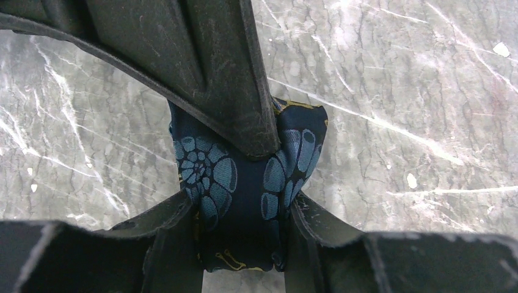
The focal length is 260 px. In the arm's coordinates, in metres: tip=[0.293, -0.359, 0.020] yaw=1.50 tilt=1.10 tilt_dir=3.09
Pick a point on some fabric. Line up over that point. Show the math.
Fabric: at (243, 190)
Spot straight below the gripper: (247, 179)
Gap right in the image ≈ 0.002 m
Gap up in the image ≈ -0.009 m
Image right, in the arm's axes = (cos(yaw), sin(yaw)) = (cos(1.50), sin(1.50)) = (0.071, 0.997)
Image up, in the arm's axes = (-sin(yaw), cos(yaw)) = (-0.997, 0.071)
Move = gap right × image right + gap up × image up = 0.002 × (0.071, 0.997) + (-0.009) × (-0.997, 0.071) = (0.009, 0.001) m
New position = tip + move = (0.293, -0.359) + (0.009, 0.001) = (0.302, -0.358) m
Distance to move = √(0.009² + 0.001²) = 0.009 m
Already lined up (within 0.02 m)? 0.009 < 0.02, so yes
